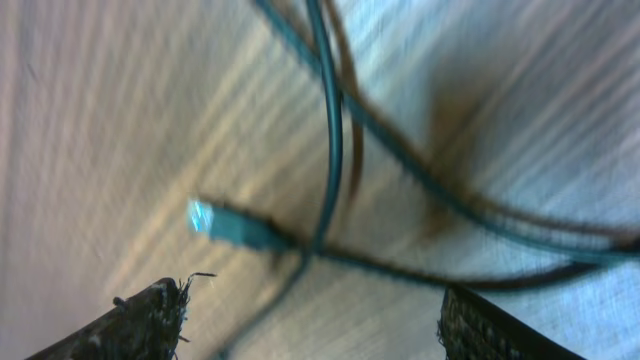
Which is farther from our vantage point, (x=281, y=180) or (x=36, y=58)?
(x=36, y=58)

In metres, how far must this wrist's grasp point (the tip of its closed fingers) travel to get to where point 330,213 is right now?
0.039

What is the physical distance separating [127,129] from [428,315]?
154 millimetres

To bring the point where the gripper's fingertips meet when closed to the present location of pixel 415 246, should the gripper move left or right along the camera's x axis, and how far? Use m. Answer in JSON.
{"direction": "right", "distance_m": 0.037}

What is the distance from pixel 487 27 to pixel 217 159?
0.108 metres

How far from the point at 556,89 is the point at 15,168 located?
0.263 metres

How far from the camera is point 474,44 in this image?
3.77 inches

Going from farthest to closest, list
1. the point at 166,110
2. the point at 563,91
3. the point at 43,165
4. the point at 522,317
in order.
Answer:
the point at 43,165
the point at 166,110
the point at 522,317
the point at 563,91

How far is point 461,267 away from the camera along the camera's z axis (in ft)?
0.383

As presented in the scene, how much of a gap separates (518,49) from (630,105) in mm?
33

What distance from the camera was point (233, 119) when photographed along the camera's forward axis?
13.0 cm

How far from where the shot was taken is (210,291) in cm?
16.3

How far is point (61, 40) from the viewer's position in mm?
147

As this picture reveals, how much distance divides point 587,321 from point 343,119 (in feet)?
0.351

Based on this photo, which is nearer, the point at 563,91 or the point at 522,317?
the point at 563,91

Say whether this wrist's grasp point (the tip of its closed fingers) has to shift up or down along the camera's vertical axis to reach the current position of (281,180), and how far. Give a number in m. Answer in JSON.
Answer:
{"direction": "up", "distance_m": 0.034}

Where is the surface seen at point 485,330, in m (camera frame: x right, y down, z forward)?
(0.037, 0.033, 0.070)

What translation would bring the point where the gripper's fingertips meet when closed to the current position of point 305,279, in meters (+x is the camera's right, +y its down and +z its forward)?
(-0.005, 0.009, 0.047)

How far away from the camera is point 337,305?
140 millimetres

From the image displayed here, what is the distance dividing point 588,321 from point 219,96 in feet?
0.506

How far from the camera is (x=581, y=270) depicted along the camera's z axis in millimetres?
104

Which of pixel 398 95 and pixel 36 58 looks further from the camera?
pixel 36 58

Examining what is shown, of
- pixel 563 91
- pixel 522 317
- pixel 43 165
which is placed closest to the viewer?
pixel 563 91

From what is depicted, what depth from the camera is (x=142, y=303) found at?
7.5 centimetres

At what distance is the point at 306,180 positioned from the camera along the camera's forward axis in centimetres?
12.7

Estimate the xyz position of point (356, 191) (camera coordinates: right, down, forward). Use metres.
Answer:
(0.015, 0.005, 0.122)

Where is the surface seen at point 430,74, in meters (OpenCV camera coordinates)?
(0.036, -0.033, 0.102)
